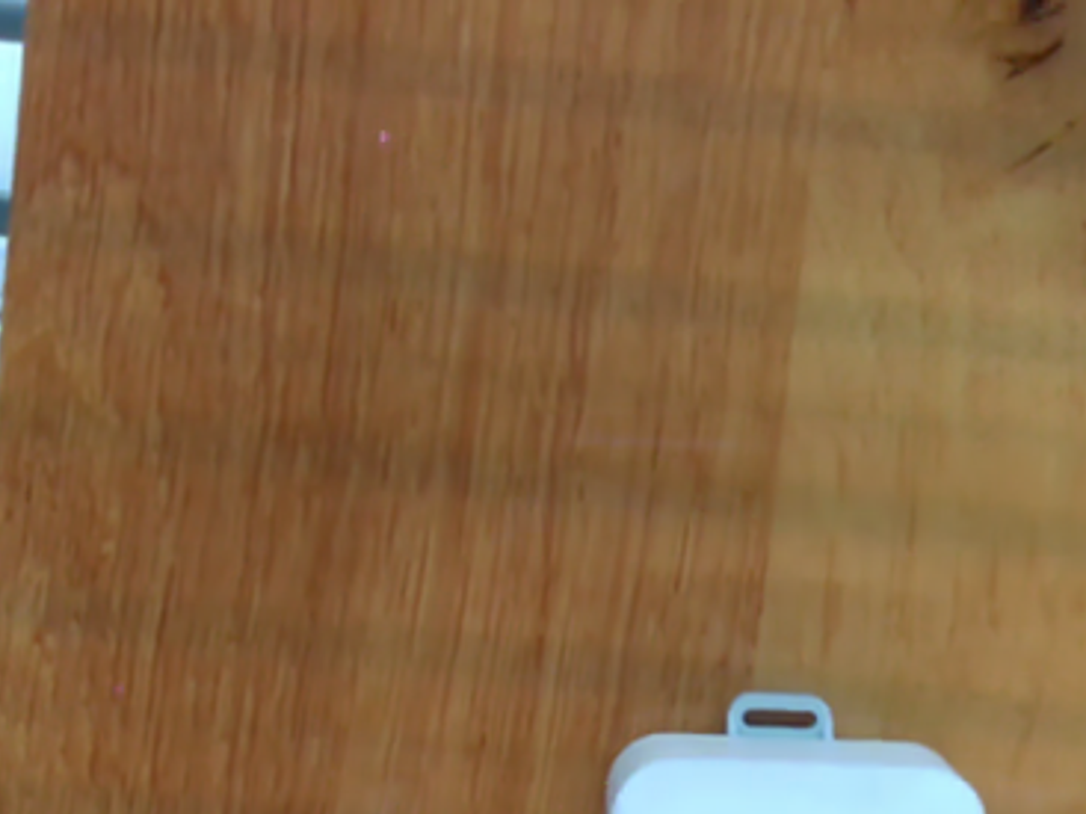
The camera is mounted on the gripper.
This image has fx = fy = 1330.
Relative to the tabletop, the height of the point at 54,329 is 0 centimetres.
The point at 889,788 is 3 centimetres above the tabletop.
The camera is 28 centimetres above the tabletop.
